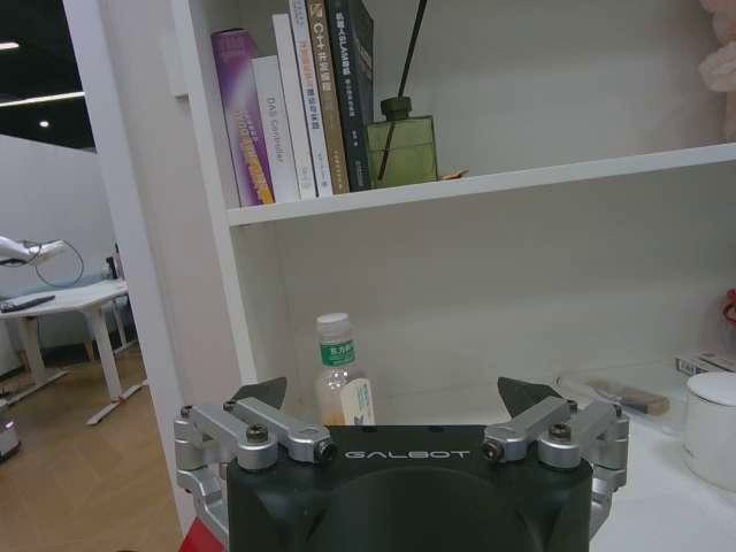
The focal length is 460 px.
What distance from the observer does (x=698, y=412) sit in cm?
46.8

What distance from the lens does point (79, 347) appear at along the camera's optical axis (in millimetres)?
3971

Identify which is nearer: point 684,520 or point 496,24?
point 684,520

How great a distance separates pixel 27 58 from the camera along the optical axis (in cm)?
455.2

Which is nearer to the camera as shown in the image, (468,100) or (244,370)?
(244,370)

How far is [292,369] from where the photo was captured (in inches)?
29.14

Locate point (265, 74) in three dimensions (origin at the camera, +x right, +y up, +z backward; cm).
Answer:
(-12.0, 24.2, -52.1)

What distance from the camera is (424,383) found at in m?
0.78

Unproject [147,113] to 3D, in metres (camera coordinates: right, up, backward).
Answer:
(-0.348, 0.268, -0.709)

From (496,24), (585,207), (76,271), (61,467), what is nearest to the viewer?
(496,24)

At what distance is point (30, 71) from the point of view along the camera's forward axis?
4.57 meters

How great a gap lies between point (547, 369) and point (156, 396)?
26.67 inches

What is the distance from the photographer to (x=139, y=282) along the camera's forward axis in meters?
0.75

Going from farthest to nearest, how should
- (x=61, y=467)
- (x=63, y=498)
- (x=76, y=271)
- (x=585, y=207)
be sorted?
1. (x=76, y=271)
2. (x=61, y=467)
3. (x=63, y=498)
4. (x=585, y=207)

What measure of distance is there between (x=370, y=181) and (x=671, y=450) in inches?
18.90

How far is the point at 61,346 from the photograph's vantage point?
3902mm

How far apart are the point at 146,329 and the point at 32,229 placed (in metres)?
3.92

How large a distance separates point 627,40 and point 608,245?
0.31 m

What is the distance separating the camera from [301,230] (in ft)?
2.41

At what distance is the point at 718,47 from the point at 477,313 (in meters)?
0.54

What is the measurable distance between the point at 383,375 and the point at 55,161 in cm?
469.1

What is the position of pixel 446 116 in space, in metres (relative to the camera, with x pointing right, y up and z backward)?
(0.122, 0.260, -0.705)

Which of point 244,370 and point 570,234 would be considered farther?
point 570,234
